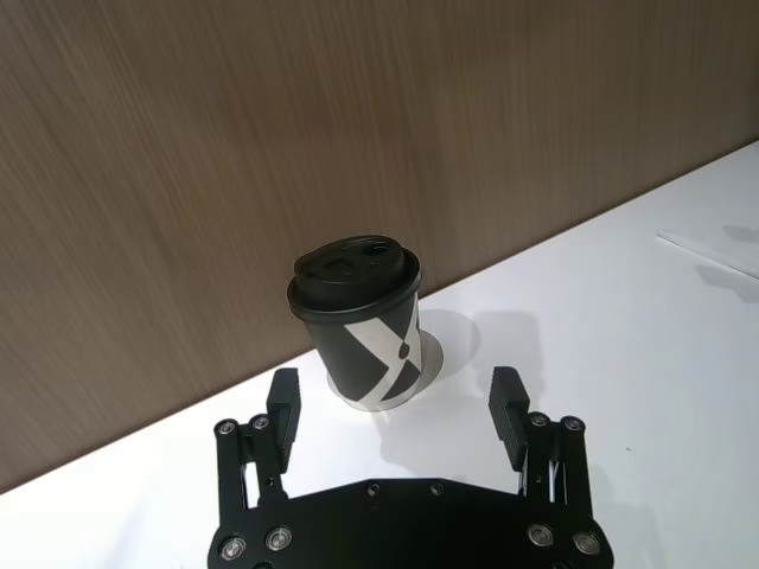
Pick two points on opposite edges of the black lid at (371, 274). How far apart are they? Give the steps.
True span ≈ 8.3 cm
Edges: (289, 295), (417, 263)
Span in the image = √((417 − 289)² + (295 − 263)²) = 132 px
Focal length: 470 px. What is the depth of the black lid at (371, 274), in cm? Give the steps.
Distance from the camera = focal length × true span ÷ span in the image = 470 × 8.3 ÷ 132 = 29.6 cm
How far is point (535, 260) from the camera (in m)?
0.45
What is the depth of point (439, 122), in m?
0.38
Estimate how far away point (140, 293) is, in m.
0.33
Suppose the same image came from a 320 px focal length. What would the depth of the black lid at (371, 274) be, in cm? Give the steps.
Distance from the camera = focal length × true span ÷ span in the image = 320 × 8.3 ÷ 132 = 20.1 cm
